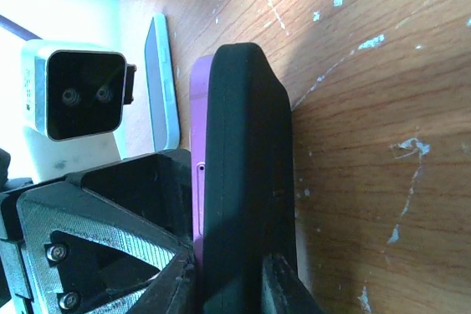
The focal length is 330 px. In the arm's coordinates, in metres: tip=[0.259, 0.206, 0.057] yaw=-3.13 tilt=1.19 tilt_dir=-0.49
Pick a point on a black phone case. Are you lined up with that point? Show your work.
Black phone case: at (248, 214)
Spot straight below the gripper: (362, 241)
Offset right in the picture ≈ 0.016 m, after correcting for the viewing angle (in raw pixels, the point is left of the landing spot)
Offset up in the picture ≈ 0.018 m
Picture right, in the arm's axes = (cos(yaw), sin(yaw)) = (cos(-3.13), sin(-3.13)) = (-1.000, -0.012)
Picture up, in the arm's axes = (-sin(yaw), cos(yaw)) = (0.012, -1.000)
Move = offset right × picture right + offset up × picture up = 0.016 × (-1.000, -0.012) + 0.018 × (0.012, -1.000) = (-0.016, -0.018) m
Goal = tip + move = (0.259, 0.206) + (-0.016, -0.018) = (0.243, 0.188) m
Distance to move = √((-0.016)² + (-0.018)²) = 0.024 m
Lined up (within 0.02 m)? 0.024 ≥ 0.02, so no
